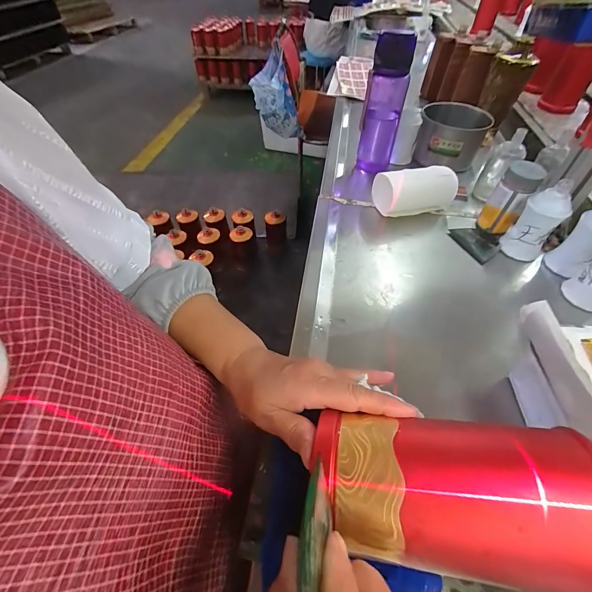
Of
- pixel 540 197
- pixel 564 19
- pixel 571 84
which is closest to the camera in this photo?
pixel 564 19

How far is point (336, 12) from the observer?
1.75 metres

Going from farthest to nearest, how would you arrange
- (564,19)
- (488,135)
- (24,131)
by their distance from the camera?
(488,135), (564,19), (24,131)

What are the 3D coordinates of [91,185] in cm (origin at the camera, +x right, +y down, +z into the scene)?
(-16.4, -8.9, 24.7)

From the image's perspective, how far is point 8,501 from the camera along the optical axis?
0.12m

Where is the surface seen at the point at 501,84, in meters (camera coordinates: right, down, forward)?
(0.460, -0.474, 0.690)

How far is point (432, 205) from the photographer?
557 mm

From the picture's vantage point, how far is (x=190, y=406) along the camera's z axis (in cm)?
24.7

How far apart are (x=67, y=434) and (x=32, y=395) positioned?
0.081ft

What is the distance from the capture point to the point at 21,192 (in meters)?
0.19

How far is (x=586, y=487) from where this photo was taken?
0.16 m

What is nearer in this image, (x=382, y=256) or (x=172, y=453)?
(x=172, y=453)

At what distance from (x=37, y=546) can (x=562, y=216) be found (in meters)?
0.61

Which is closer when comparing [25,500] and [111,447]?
[25,500]

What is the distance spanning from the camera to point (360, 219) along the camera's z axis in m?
0.57

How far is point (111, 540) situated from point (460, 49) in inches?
44.39

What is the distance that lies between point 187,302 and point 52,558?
20.3 centimetres

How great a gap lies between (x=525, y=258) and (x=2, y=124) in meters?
0.62

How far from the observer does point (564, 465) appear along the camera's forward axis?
176 millimetres

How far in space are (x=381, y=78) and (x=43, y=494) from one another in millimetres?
668

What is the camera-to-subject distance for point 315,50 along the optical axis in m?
2.04

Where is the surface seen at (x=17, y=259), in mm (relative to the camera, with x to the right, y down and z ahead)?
(-153, -20, 169)

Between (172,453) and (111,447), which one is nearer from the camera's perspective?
(111,447)
